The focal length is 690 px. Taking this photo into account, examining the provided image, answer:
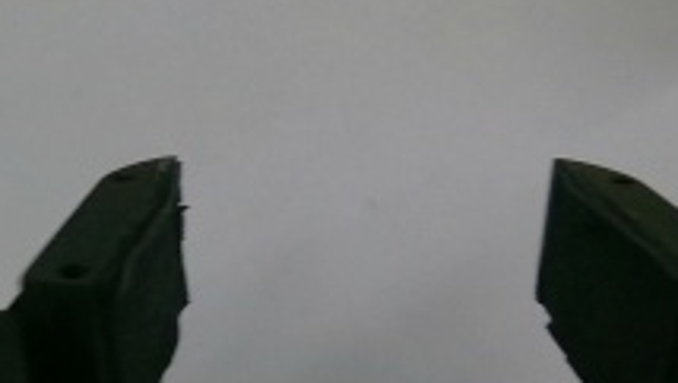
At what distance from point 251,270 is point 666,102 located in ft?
0.434

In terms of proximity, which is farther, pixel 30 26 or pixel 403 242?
pixel 30 26

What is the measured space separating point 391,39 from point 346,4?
0.084 feet

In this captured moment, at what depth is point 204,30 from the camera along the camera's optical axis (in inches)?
9.30

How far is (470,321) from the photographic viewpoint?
0.159 metres

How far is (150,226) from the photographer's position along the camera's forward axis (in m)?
0.085

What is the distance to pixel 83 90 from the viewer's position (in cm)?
21.6

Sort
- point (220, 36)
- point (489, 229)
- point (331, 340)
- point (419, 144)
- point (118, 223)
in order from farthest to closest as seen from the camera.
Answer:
1. point (220, 36)
2. point (419, 144)
3. point (489, 229)
4. point (331, 340)
5. point (118, 223)

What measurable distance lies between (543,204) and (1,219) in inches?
5.68

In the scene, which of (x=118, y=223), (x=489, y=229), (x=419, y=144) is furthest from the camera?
(x=419, y=144)

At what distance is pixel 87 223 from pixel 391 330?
8.9 centimetres

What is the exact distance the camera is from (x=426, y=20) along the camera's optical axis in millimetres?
236

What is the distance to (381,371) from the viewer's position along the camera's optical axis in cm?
15.1

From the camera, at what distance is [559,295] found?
0.100 meters

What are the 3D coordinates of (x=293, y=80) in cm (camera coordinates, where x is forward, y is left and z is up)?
(21.7, 1.5, 3.5)

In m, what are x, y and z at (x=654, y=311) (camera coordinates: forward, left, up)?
(0.079, -0.036, -0.014)

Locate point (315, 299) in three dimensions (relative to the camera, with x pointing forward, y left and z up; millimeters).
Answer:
(163, 6, -26)

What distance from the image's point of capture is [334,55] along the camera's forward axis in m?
0.225

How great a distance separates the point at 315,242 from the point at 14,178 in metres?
0.089

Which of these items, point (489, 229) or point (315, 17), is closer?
point (489, 229)

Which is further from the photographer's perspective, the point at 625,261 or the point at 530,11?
the point at 530,11

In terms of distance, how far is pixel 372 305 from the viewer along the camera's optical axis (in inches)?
6.38

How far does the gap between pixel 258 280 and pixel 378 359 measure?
1.41 inches
